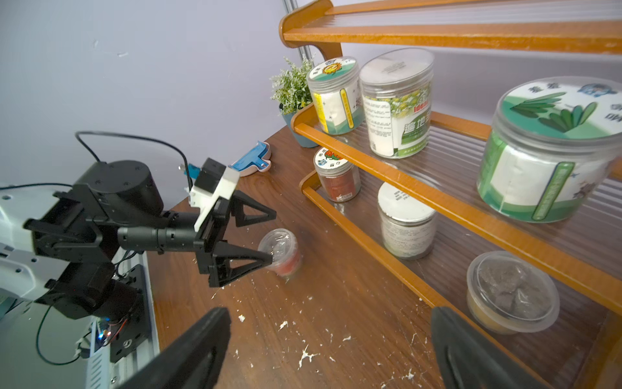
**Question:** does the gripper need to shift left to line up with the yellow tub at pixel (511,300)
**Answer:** no

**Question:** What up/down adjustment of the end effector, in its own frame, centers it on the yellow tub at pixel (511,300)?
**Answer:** It's 11.0 centimetres down.

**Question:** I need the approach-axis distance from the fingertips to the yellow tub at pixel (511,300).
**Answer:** The yellow tub at pixel (511,300): 10.1 centimetres.

